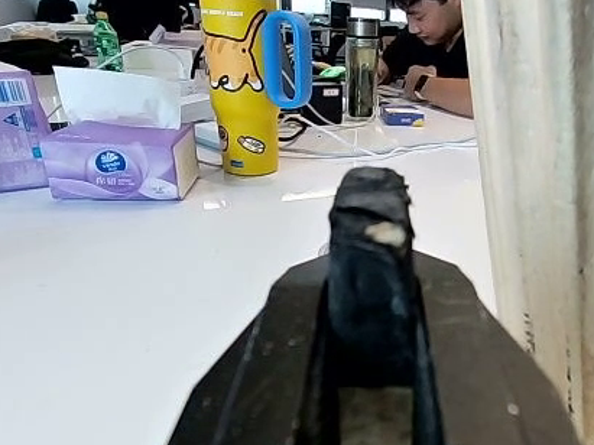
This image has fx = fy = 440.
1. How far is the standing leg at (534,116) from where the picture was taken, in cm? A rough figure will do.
12 centimetres
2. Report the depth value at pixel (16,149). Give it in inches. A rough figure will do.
19 inches
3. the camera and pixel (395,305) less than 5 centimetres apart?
No
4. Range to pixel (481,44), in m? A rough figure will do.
0.12 metres
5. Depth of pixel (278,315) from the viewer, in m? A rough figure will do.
0.07 metres
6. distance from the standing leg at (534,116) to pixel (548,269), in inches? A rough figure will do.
2 inches
